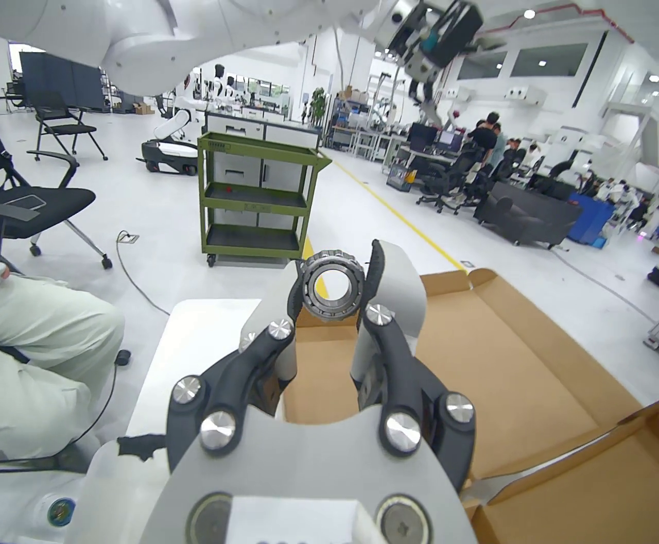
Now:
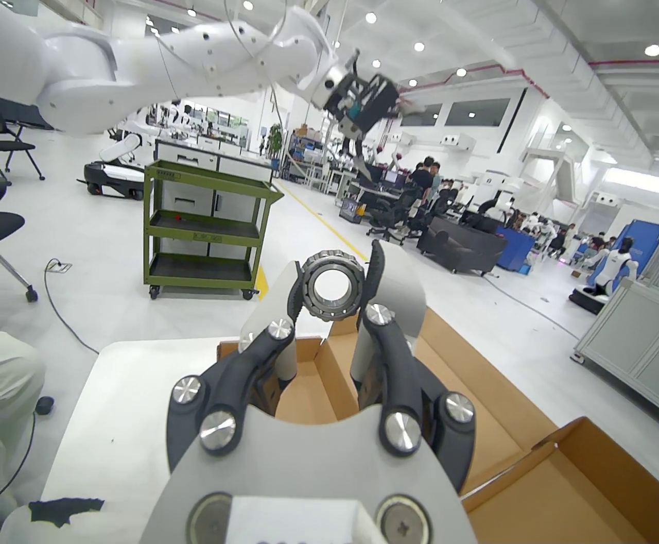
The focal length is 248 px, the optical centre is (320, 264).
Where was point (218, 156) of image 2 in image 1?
[264, 125]
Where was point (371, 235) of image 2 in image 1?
[421, 203]
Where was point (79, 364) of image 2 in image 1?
[152, 322]
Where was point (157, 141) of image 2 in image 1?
[207, 113]
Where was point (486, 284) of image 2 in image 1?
[554, 258]
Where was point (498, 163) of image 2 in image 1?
[573, 119]
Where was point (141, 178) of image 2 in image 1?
[192, 153]
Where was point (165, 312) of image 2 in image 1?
[222, 279]
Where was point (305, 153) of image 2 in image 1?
[350, 117]
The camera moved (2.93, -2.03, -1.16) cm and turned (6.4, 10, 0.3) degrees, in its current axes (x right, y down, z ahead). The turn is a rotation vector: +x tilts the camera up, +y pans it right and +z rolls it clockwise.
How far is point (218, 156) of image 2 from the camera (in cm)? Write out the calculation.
Same point in image 1: (264, 125)
Lens distortion: small
With the camera's turn undone = (264, 125) rotated by (-6.4, -10, -0.3) degrees = (220, 153)
Parallax in y = 153 - 156 = -3 px, too small to triangulate
Estimated depth: about 151.5 cm
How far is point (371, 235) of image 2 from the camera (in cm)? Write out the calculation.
Same point in image 1: (421, 203)
Lens distortion: small
With the camera's turn undone = (421, 203) rotated by (-6.4, -10, -0.3) degrees = (372, 234)
Parallax in x = 372 - 371 = 1 px, too small to triangulate
Estimated depth: about 400.6 cm
